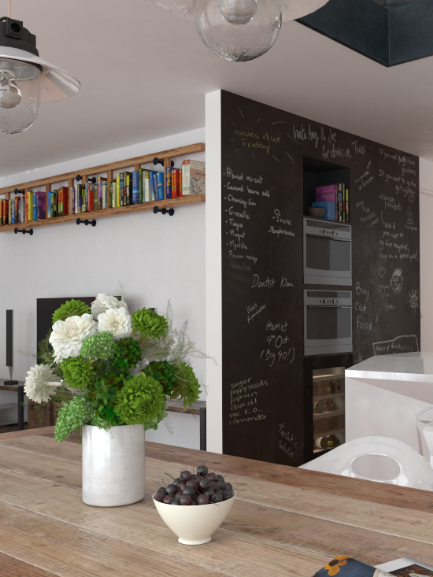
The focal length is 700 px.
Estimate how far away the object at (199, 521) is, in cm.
123.6
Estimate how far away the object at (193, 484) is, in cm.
123.6
